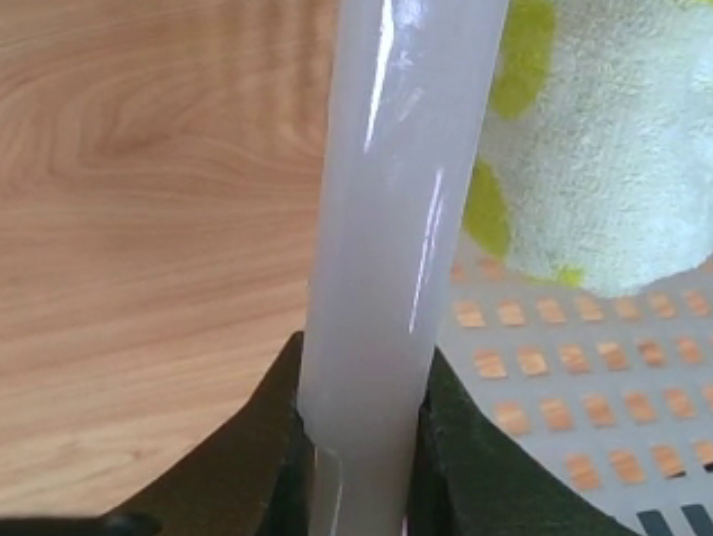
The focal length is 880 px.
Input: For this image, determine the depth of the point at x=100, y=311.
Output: 0.21 m
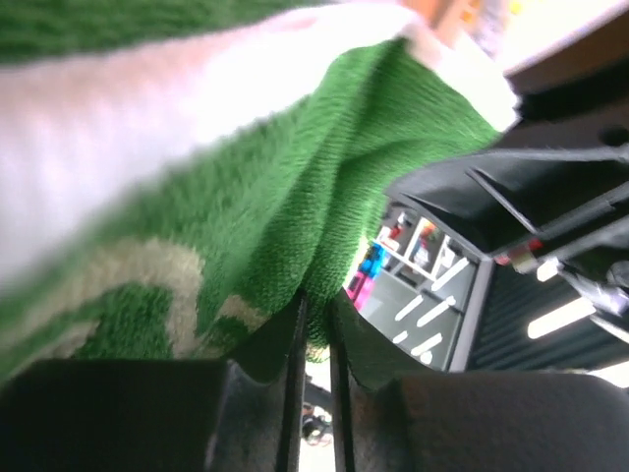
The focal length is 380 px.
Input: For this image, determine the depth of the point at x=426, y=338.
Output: 4.10 m
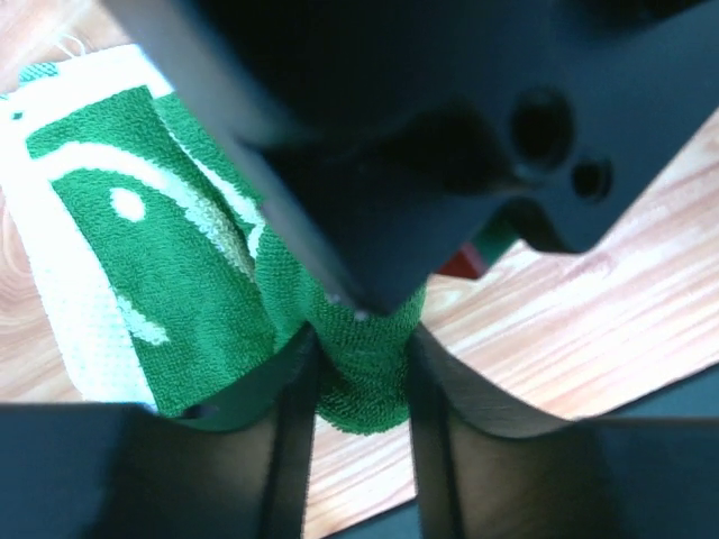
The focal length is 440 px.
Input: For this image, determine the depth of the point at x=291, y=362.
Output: 0.10 m
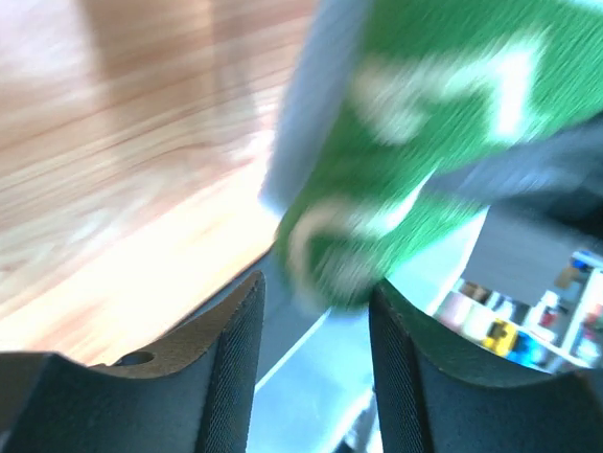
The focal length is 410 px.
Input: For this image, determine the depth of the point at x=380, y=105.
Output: 0.09 m
